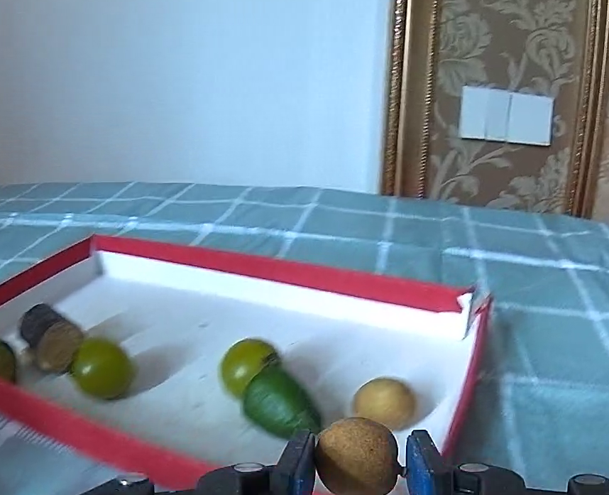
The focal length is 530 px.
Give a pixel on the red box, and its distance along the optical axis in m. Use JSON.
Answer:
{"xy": [178, 467], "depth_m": 0.193}

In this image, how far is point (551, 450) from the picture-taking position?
0.761 ft

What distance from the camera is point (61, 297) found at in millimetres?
385

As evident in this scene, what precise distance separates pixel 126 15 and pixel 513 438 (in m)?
0.875

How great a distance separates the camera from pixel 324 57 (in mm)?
871

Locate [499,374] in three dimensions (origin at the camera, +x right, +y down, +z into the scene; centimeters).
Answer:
(11.6, 7.5, 29.7)

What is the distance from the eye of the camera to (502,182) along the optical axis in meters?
0.871

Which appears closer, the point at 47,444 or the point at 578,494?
the point at 578,494

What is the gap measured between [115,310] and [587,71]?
85.3 centimetres

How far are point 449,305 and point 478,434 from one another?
9.8 centimetres

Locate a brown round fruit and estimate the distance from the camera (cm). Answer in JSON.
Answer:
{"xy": [355, 458], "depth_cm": 12.1}

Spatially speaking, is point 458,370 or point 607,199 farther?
point 607,199

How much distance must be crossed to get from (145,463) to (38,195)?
23.22 inches

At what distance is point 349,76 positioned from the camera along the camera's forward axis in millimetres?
882

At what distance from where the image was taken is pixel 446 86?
2.661 ft

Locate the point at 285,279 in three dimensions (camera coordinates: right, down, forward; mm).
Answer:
(-13, 22, 364)

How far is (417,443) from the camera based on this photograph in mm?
116

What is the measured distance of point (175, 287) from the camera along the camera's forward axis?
1.299ft

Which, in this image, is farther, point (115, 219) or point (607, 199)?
point (607, 199)
